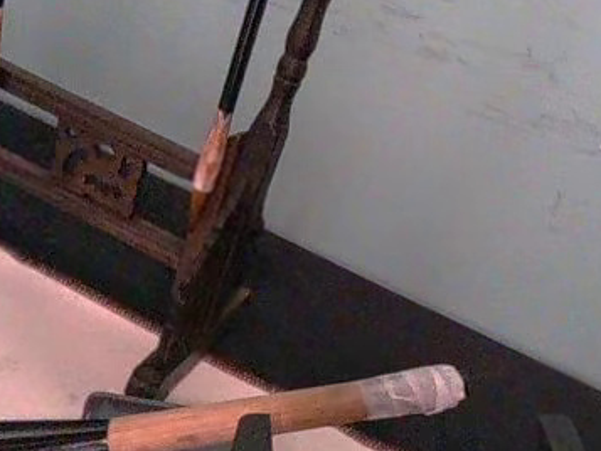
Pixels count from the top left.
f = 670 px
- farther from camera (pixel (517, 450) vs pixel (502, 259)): pixel (502, 259)
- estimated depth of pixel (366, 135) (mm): 452
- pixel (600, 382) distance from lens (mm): 450
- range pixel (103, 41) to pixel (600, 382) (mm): 437
